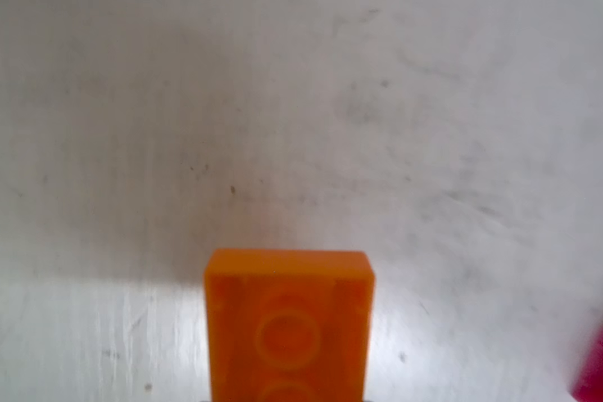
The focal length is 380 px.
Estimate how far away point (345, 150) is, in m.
0.119
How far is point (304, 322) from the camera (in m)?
0.074
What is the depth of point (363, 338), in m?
0.075
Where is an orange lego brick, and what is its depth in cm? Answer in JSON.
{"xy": [285, 301], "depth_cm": 7.3}
